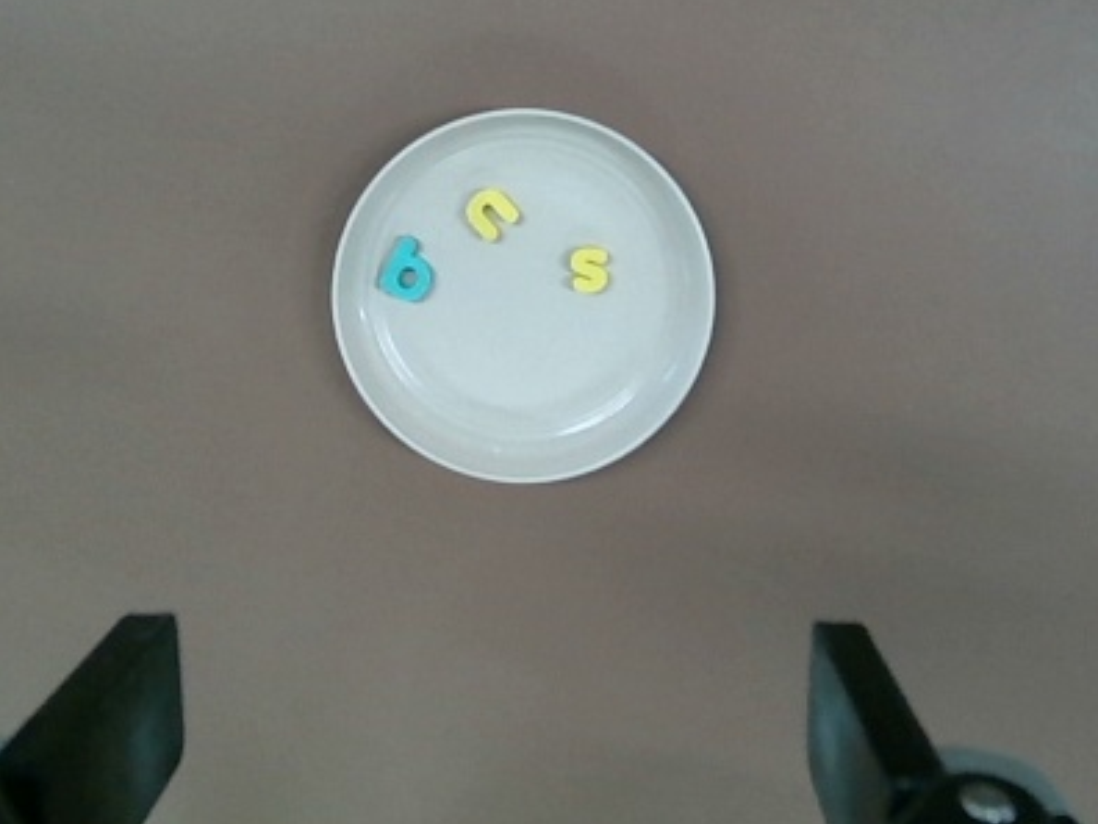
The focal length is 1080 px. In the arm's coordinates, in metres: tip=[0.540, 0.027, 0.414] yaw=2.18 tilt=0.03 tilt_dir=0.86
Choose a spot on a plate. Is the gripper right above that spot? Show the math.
Plate: at (522, 264)
Spot straight below the gripper: (542, 257)
Gap right in the picture: about -0.011 m
Gap up in the picture: about -0.003 m
Picture right, in the arm's axes = (cos(yaw), sin(yaw)) = (cos(2.18), sin(2.18)) = (-0.572, 0.820)
Picture up, in the arm's axes = (-sin(yaw), cos(yaw)) = (-0.820, -0.572)
Move = gap right * picture right + gap up * picture up = -0.011 * (-0.572, 0.820) + (-0.003) * (-0.820, -0.572) = (0.009, -0.007) m
Goal = tip + move = (0.540, 0.027) + (0.009, -0.007) = (0.549, 0.020) m
Length of the move = sqrt(0.009^2 + (-0.007)^2) = 0.011 m
Lined up (within 0.02 m)? 0.011 < 0.02, so yes
